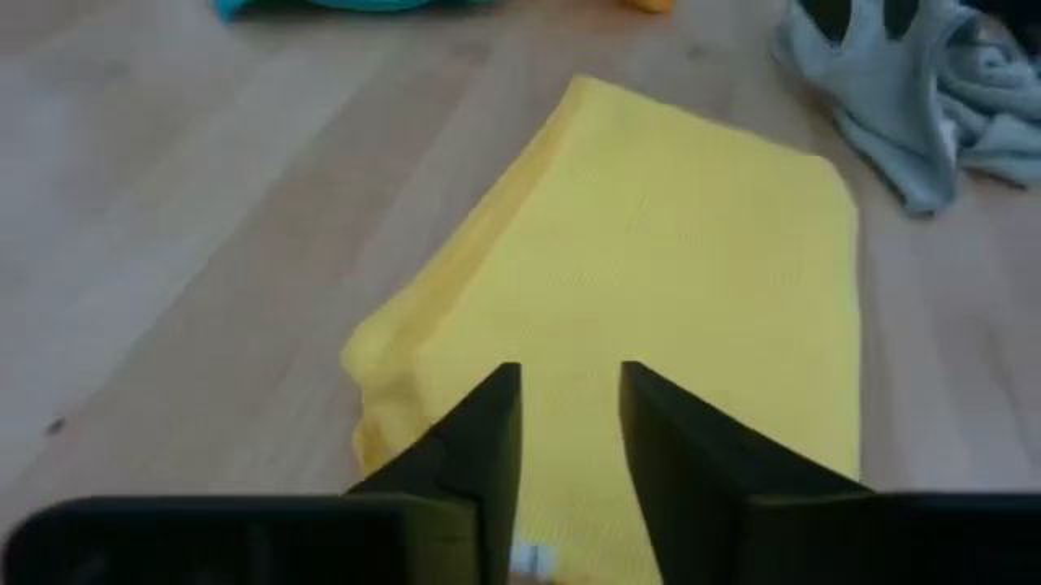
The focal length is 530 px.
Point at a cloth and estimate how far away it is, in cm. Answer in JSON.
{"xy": [653, 249], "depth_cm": 22.3}
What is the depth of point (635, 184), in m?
0.247
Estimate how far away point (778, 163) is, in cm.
27.0
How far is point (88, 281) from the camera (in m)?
0.178
